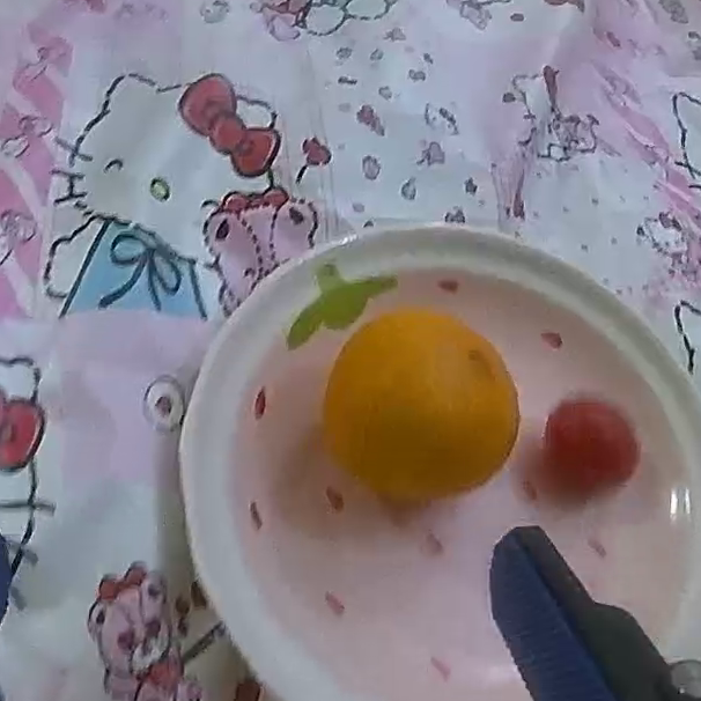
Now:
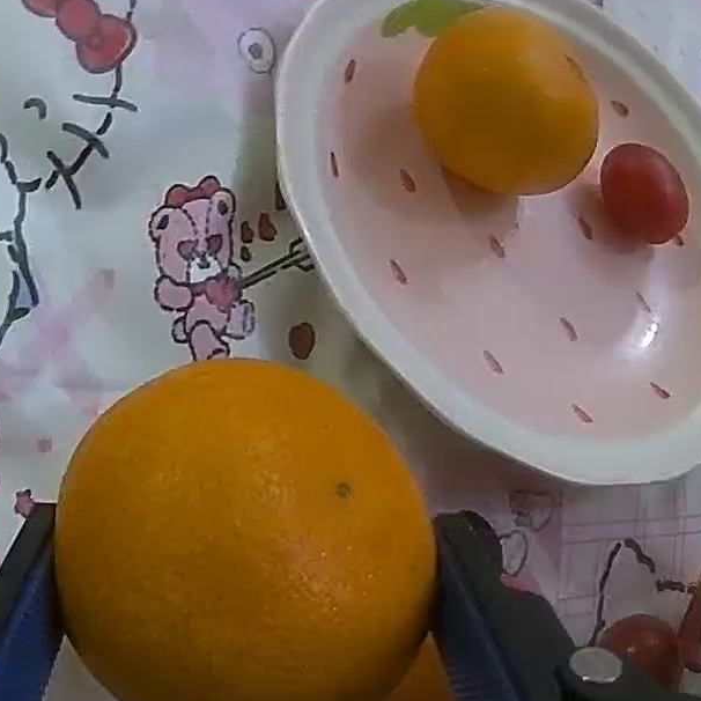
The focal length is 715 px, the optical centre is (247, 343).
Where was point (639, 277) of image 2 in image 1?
[590, 525]
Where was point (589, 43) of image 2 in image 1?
[509, 281]
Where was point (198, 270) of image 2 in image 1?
[140, 657]
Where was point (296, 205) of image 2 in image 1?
[215, 593]
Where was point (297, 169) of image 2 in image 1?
[212, 550]
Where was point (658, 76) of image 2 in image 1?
[588, 294]
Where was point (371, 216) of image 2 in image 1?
[301, 555]
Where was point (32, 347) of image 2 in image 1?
out of view
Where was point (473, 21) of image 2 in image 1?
[369, 342]
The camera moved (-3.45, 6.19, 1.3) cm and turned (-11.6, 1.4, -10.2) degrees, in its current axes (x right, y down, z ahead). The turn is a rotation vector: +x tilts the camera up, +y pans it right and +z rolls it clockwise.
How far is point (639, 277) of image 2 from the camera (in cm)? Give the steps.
Same point in image 1: (590, 525)
Lens distortion: too large to triangulate
Depth ≈ 23.4 cm
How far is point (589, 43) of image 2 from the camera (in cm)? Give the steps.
Same point in image 1: (509, 281)
Lens distortion: too large to triangulate
Depth ≈ 24.7 cm
